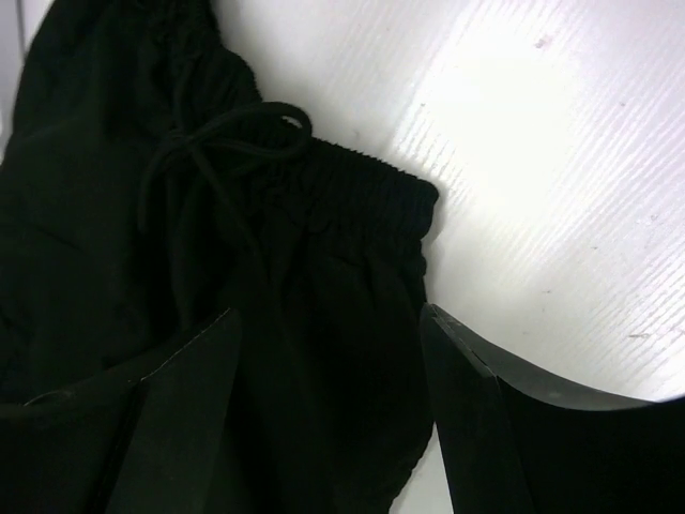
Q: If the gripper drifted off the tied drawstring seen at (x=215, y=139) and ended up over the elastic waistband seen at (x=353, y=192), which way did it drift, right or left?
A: right
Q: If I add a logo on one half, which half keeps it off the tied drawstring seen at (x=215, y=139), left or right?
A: right
